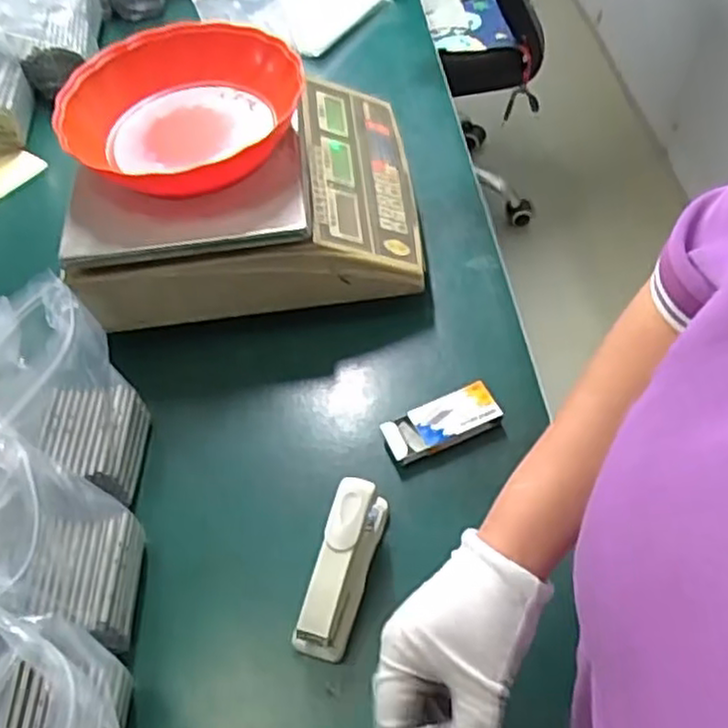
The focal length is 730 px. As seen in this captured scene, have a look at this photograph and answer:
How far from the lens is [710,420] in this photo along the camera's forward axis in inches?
8.88

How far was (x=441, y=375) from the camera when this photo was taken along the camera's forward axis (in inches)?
24.25

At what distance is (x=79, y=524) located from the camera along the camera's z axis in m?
0.49

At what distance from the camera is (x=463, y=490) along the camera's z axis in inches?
22.25

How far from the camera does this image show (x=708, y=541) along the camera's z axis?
0.21 m

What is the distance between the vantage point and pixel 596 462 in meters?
0.35

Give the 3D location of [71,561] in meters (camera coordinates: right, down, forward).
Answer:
(-0.192, 0.129, 0.468)

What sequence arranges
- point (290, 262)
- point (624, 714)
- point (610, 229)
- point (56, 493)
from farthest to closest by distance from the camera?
1. point (610, 229)
2. point (290, 262)
3. point (56, 493)
4. point (624, 714)

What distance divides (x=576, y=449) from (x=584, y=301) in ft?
4.57

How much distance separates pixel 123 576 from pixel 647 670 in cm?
37.7

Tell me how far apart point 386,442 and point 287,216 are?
0.661ft

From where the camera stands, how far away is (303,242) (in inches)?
23.64

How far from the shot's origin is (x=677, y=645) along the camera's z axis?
21.1 cm

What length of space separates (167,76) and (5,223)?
0.27m

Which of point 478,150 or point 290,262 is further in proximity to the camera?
point 478,150

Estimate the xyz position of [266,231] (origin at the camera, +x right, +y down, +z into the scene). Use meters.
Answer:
(-0.078, -0.106, 0.589)

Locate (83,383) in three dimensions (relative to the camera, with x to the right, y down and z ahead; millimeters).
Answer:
(-220, 15, 566)

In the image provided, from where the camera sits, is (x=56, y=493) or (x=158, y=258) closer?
(x=56, y=493)

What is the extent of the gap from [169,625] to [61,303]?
247 millimetres

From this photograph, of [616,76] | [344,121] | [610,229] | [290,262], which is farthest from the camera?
[610,229]

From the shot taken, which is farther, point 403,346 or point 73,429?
point 403,346

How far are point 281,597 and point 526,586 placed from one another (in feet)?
0.79

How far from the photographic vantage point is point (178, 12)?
107.7 centimetres
